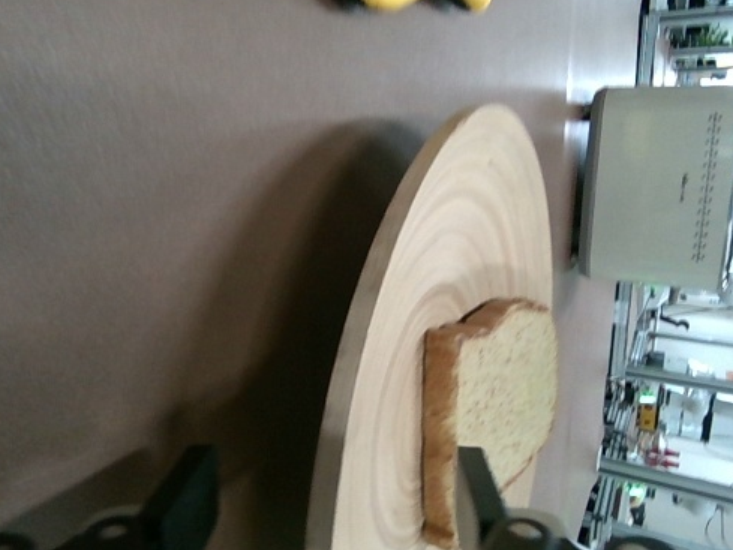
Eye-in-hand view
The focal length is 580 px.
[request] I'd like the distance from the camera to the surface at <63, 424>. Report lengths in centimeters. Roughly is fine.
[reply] 13 cm
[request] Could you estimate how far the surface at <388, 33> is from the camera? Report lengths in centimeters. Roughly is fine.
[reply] 25 cm
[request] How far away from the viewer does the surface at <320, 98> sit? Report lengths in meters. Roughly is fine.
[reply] 0.21 m
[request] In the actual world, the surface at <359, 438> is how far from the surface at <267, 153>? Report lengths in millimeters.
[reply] 106 mm
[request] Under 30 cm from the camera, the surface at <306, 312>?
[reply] yes
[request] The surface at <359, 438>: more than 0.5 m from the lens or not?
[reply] no
